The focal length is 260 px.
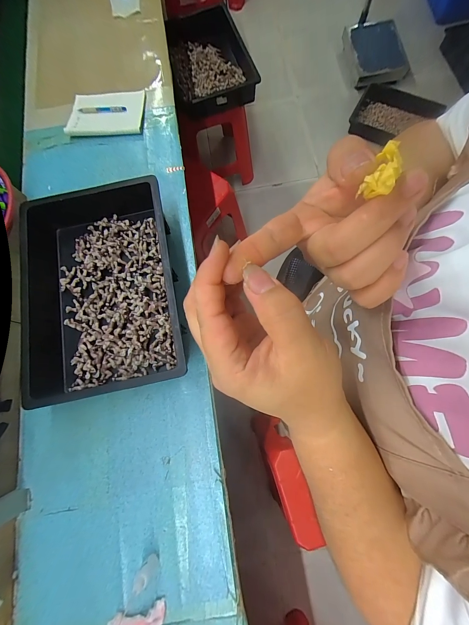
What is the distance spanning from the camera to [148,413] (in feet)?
1.78

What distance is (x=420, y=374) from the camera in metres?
0.15

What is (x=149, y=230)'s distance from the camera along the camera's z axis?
63.0 cm

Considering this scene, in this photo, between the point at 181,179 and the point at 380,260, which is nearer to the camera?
the point at 380,260

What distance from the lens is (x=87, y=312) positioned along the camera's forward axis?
57.5 cm

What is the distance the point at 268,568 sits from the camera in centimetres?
112.9

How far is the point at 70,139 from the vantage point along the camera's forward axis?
2.338 feet

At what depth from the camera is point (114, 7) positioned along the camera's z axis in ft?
2.76

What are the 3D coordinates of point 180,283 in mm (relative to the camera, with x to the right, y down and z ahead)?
(-126, -68, 596)

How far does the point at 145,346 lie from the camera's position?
560 mm

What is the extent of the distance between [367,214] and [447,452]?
0.14 meters

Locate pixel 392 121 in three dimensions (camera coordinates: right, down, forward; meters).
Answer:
(0.909, -1.097, 1.472)

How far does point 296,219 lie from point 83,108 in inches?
36.53

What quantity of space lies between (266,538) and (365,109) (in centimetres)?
235.8

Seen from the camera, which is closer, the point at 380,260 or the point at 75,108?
the point at 380,260

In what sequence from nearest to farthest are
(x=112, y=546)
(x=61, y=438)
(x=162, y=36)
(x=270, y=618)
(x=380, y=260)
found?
(x=380, y=260), (x=112, y=546), (x=61, y=438), (x=162, y=36), (x=270, y=618)

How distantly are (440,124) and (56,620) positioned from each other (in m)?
0.94

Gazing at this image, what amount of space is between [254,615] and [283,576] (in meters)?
0.20

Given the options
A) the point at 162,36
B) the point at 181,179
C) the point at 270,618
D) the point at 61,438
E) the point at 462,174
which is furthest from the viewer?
the point at 270,618

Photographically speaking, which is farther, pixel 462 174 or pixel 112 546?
pixel 112 546

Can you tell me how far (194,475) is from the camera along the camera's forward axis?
51.7cm

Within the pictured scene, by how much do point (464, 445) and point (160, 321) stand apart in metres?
0.52

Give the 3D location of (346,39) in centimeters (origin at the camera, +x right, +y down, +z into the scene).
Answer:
(69.9, -170.9, 160.3)
